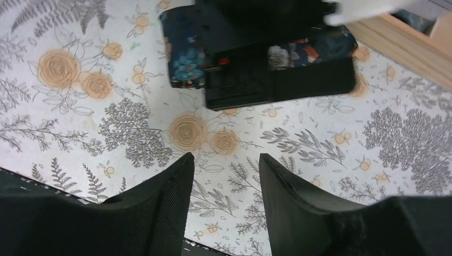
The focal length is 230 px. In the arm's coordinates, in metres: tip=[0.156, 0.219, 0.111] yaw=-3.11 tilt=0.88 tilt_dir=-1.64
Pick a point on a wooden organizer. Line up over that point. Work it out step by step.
Wooden organizer: pixel (422, 53)
Spot straight below the gripper: (215, 147)
Offset right in the picture ≈ 0.223 m
Offset up in the picture ≈ 0.101 m
Picture right, in the arm's axes = (cos(yaw), sin(yaw)) = (cos(-3.11), sin(-3.11)) = (-1.000, -0.032)
Picture up, in the arm's axes = (-sin(yaw), cos(yaw)) = (0.032, -1.000)
Move = offset right × picture right + offset up × picture up = 0.223 × (-1.000, -0.032) + 0.101 × (0.032, -1.000) = (-0.220, -0.108) m
Goal = tip + move = (0.156, 0.219) + (-0.220, -0.108) = (-0.064, 0.111) m
Distance to move = √((-0.220)² + (-0.108)²) = 0.245 m
Lined up before moving (within 0.02 m)? 0.245 ≥ 0.02, so no
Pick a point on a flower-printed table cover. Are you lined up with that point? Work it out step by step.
Flower-printed table cover: pixel (99, 125)
Spot straight below the gripper: (215, 147)
Offset right in the picture ≈ -0.122 m
Offset up in the picture ≈ 0.025 m
Picture right, in the arm's axes = (cos(yaw), sin(yaw)) = (cos(-3.11), sin(-3.11)) = (-1.000, -0.032)
Picture up, in the arm's axes = (-sin(yaw), cos(yaw)) = (0.032, -1.000)
Move = offset right × picture right + offset up × picture up = -0.122 × (-1.000, -0.032) + 0.025 × (0.032, -1.000) = (0.123, -0.021) m
Goal = tip + move = (0.156, 0.219) + (0.123, -0.021) = (0.279, 0.198) m
Distance to move = √(0.123² + (-0.021)²) = 0.125 m
Lined up (within 0.02 m)? 0.125 ≥ 0.02, so no
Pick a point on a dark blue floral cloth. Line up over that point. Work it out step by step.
Dark blue floral cloth: pixel (305, 52)
Spot straight below the gripper: (215, 147)
Offset right in the picture ≈ 0.096 m
Offset up in the picture ≈ 0.103 m
Picture right, in the arm's axes = (cos(yaw), sin(yaw)) = (cos(-3.11), sin(-3.11)) = (-1.000, -0.032)
Picture up, in the arm's axes = (-sin(yaw), cos(yaw)) = (0.032, -1.000)
Move = offset right × picture right + offset up × picture up = 0.096 × (-1.000, -0.032) + 0.103 × (0.032, -1.000) = (-0.093, -0.106) m
Goal = tip + move = (0.156, 0.219) + (-0.093, -0.106) = (0.063, 0.113) m
Distance to move = √((-0.093)² + (-0.106)²) = 0.141 m
Lined up before moving (within 0.02 m)? 0.141 ≥ 0.02, so no
